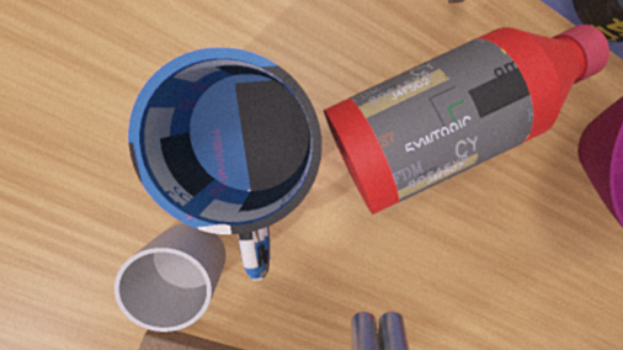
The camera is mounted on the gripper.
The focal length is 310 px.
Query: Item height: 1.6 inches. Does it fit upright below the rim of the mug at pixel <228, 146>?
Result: Yes.
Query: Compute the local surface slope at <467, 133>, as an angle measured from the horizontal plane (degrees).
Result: 9
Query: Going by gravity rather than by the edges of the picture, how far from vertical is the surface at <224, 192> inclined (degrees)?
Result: 0
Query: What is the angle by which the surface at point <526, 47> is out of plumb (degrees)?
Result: 53
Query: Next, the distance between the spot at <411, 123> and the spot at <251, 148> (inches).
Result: 4.0
